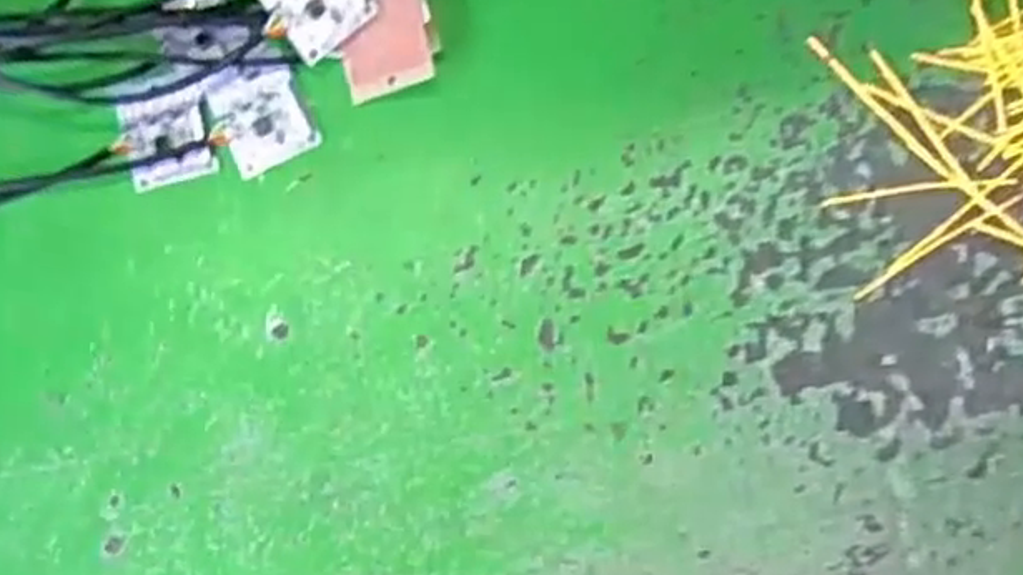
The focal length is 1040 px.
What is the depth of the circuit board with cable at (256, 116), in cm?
30.2
